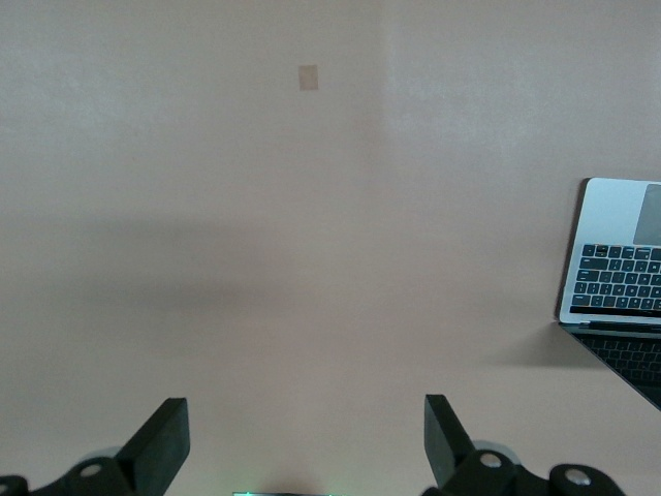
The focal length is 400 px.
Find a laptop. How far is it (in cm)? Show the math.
Pixel: (609, 310)
Opposite edges: (609, 179), (609, 366)
Size in the image = 366 − 179 = 187 px
Actual size ≈ 24.7 cm
Depth = focal length × actual size ÷ size in the image = 400 × 24.7 ÷ 187 = 52.8 cm
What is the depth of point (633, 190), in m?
0.540
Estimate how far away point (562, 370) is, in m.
0.608
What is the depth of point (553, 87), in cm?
51.4
